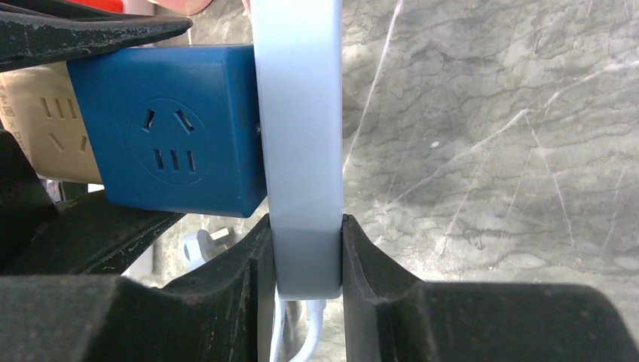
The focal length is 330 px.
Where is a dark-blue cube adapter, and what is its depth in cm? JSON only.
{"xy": [167, 98], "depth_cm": 10.5}
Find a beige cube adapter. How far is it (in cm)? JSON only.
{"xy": [41, 116], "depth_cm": 12.4}
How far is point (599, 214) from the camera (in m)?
0.15
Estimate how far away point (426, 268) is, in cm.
19.4
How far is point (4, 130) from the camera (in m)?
0.13
